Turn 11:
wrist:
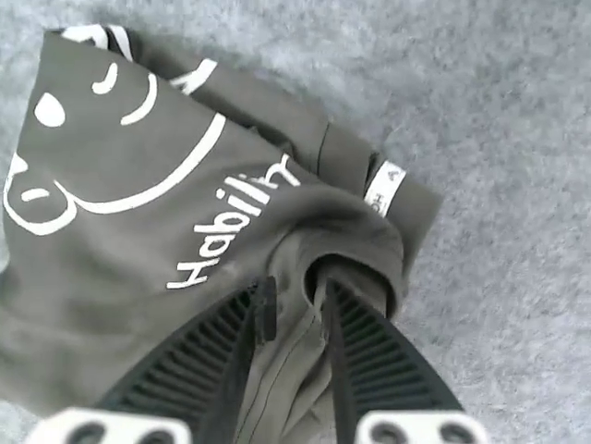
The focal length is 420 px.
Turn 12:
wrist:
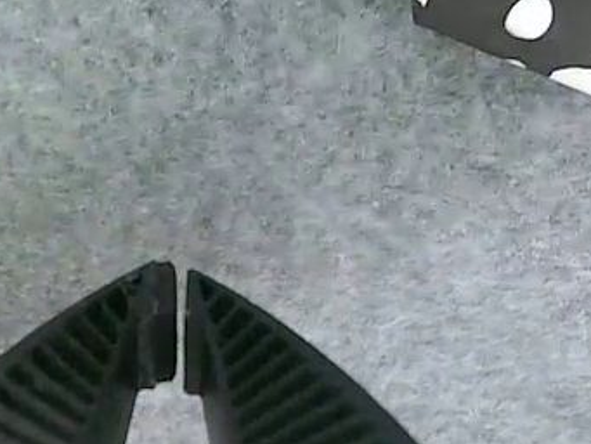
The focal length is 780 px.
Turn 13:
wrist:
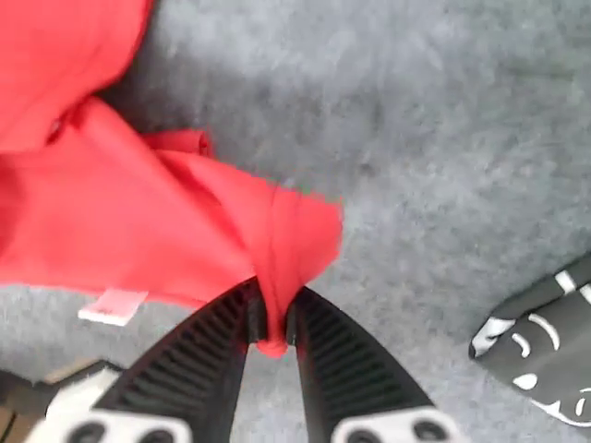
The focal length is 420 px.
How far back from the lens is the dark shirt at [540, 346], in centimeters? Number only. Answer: 19.3
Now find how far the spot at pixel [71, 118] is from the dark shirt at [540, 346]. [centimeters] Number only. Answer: 22.1
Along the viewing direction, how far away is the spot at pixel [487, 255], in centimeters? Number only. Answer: 19.6
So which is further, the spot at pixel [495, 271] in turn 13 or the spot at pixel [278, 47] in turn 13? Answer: spot at pixel [495, 271] in turn 13
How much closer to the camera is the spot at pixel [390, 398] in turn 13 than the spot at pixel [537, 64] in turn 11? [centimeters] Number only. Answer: 8.8
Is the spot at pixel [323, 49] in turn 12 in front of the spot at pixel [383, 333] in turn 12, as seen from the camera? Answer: yes
